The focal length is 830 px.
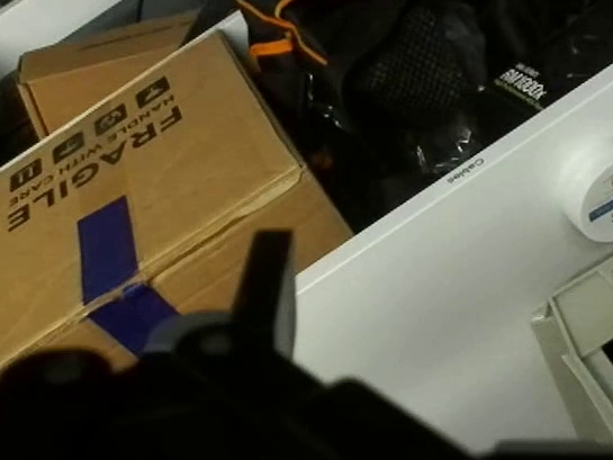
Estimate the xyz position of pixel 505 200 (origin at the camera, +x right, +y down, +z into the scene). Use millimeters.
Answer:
(125, -18, 509)

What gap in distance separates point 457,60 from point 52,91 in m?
0.381

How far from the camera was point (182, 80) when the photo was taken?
0.690 meters

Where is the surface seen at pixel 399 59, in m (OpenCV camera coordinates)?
(0.068, -0.125, 0.596)

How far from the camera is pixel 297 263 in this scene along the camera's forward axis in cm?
56.1

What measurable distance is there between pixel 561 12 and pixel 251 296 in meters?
0.612

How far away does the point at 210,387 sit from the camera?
0.351ft

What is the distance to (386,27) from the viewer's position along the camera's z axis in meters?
0.593

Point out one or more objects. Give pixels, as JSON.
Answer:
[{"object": "cardboard box", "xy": [143, 168]}]

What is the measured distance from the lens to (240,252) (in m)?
0.552

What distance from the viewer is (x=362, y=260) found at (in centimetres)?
50.8

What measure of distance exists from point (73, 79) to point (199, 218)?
0.291 m

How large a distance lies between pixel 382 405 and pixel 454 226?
42.7cm

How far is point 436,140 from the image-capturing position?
0.604m

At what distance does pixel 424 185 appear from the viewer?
0.595 metres
